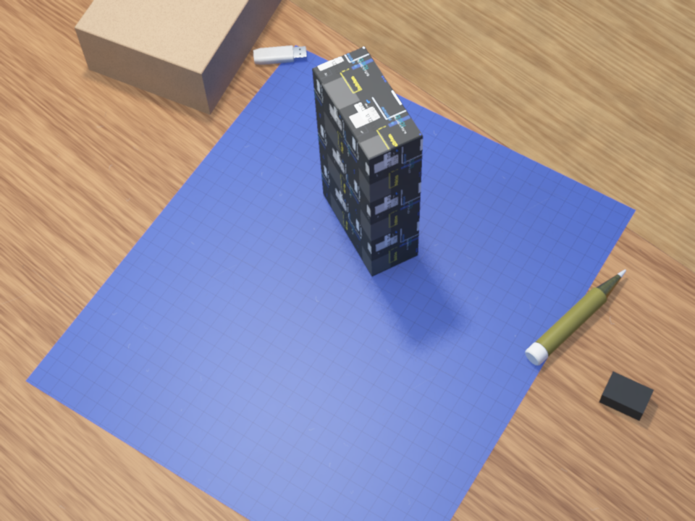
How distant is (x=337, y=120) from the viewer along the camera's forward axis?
905mm

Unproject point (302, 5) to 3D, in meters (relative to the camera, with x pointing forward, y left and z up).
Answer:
(1.966, 0.071, 0.406)

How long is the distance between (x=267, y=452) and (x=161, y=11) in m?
0.404

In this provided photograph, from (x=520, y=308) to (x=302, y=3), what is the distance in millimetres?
1082

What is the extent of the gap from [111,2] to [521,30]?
0.972 metres

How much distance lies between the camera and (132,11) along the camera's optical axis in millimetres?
1089

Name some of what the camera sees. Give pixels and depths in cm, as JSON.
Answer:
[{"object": "box", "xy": [368, 159], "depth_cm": 86.8}, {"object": "block", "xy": [626, 396], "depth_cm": 95.0}]

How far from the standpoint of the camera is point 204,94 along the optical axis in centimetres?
108.1

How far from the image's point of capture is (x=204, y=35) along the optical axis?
1.073m

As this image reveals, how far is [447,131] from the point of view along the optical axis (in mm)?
1091

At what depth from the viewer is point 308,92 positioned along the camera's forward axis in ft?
3.661

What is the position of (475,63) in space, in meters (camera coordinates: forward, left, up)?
(1.901, -0.197, 0.304)

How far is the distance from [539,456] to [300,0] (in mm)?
1192

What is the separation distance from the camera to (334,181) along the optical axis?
999 mm

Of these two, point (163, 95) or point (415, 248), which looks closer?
point (415, 248)

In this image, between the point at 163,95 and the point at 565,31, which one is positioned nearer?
the point at 163,95

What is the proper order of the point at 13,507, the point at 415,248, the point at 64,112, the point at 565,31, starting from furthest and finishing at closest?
the point at 565,31 → the point at 64,112 → the point at 415,248 → the point at 13,507

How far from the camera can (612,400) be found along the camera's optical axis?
37.38 inches
